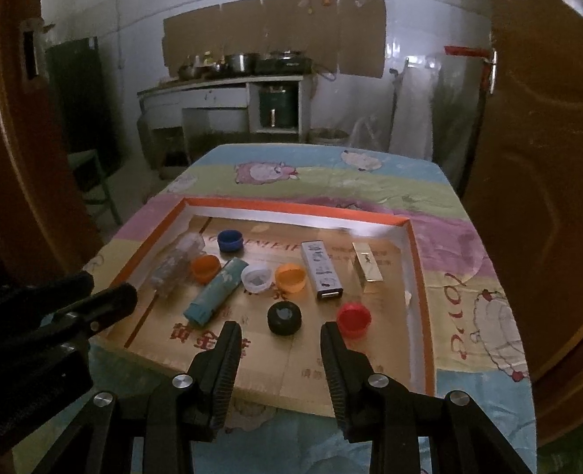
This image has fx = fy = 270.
So which is further, pixel 246,132 or pixel 178,82?
=> Pixel 246,132.
Please report the distance between the lens and pixel 486,224. Give it in feet.
=> ~2.5 feet.
Check whether the distance from the camera to pixel 110,204 is below 7.5 feet. Return a boolean.
=> True
How far from the camera would you say pixel 315,288 is (feet)?
=> ~0.8 feet.
